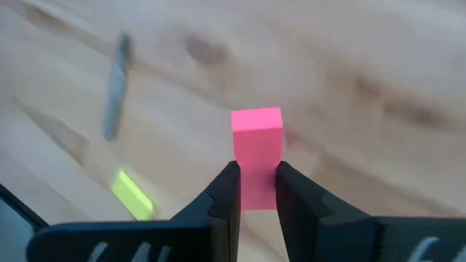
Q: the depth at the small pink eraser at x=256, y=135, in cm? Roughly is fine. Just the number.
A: 9
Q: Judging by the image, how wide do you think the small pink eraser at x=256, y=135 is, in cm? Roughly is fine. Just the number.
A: 2
